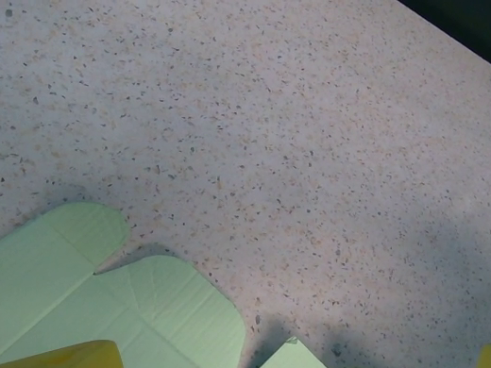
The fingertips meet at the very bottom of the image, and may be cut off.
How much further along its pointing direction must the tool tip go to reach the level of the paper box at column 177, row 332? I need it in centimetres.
9
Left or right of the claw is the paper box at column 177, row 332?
left
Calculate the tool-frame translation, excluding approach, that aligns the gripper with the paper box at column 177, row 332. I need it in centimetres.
left: 7, then down: 7
